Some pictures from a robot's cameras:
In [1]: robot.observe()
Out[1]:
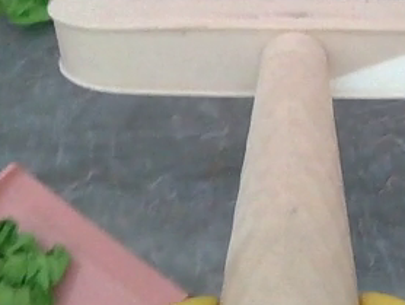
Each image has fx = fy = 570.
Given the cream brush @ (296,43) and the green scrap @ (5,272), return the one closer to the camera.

the cream brush

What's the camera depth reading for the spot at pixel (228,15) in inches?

6.7 inches

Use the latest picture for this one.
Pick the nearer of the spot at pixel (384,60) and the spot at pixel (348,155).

the spot at pixel (384,60)

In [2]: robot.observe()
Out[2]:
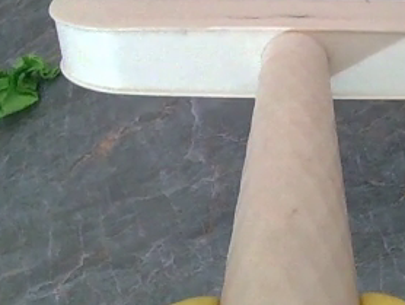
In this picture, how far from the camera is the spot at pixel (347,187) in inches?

11.1 inches

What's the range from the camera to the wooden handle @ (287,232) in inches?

3.7 inches

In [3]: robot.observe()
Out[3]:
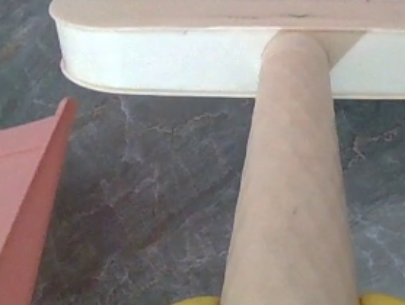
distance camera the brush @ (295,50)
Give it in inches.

6.0 inches

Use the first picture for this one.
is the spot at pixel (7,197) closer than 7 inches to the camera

no

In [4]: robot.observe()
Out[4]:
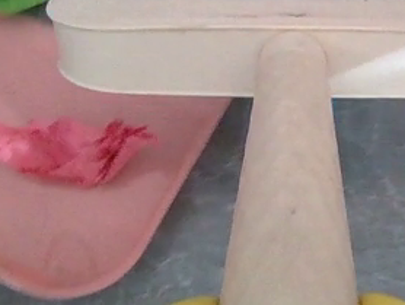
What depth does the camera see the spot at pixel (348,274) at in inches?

3.6 inches

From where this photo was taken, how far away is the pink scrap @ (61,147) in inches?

11.6 inches

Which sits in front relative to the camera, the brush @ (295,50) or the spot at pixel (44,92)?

the brush @ (295,50)

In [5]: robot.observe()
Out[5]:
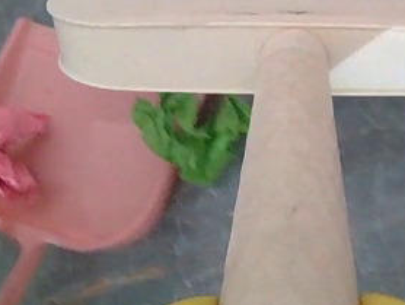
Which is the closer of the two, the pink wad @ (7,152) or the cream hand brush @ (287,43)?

the cream hand brush

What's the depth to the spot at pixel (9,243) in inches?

14.5 inches

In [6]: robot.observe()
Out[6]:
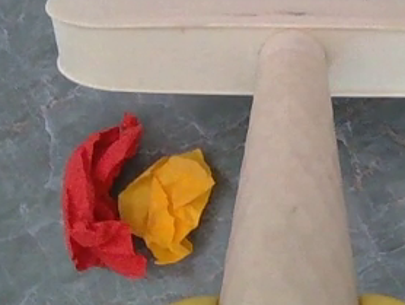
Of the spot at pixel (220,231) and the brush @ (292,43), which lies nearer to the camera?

the brush @ (292,43)

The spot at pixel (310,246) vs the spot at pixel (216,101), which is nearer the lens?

the spot at pixel (310,246)

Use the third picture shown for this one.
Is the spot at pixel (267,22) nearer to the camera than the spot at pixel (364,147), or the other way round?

the spot at pixel (267,22)

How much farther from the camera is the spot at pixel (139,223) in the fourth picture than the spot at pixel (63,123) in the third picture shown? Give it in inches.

1.9 inches

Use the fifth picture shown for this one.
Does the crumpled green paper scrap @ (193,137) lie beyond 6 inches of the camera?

yes

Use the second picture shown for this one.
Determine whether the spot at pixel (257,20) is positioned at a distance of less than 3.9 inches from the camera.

no

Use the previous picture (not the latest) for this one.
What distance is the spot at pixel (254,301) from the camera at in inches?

3.3 inches

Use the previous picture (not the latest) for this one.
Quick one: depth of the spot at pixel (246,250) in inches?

3.8 inches

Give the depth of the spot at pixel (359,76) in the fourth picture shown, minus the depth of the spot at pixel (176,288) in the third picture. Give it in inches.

-4.1 inches

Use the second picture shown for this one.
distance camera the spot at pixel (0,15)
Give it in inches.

19.7 inches

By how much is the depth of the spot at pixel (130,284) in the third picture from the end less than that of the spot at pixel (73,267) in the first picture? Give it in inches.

2.3 inches

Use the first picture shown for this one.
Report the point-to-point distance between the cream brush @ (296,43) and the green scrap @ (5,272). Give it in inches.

9.7 inches

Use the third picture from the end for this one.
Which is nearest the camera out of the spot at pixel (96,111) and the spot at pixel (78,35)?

the spot at pixel (78,35)

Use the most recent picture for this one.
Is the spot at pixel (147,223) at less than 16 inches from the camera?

yes

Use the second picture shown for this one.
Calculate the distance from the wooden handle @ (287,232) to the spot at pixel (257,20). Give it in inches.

3.5 inches

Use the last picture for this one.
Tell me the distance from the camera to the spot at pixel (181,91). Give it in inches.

7.1 inches

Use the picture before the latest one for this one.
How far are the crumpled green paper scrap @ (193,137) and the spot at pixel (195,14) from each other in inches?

6.0 inches

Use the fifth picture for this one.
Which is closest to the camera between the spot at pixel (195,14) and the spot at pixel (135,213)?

the spot at pixel (195,14)

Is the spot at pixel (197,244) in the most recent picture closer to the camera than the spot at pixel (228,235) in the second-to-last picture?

yes

